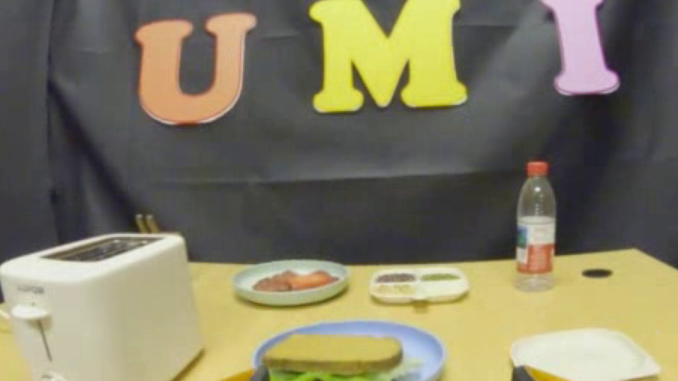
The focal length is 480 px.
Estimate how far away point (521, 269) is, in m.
0.746
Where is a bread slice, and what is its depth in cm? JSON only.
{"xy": [335, 353], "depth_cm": 44.3}
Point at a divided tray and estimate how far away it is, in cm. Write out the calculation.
Position in the image: (417, 282)
Opposite edges: (369, 285), (470, 285)
Apparent span = 470 - 369 = 101 px
Actual span ~ 16.6 cm
Distance from the camera = focal length * actual span / apparent span = 480 * 16.6 / 101 = 78.9 cm
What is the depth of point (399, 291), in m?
0.739
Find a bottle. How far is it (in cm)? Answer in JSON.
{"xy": [536, 227], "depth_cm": 72.6}
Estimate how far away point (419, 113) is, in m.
1.101
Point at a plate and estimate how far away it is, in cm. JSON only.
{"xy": [414, 375], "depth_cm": 43.9}
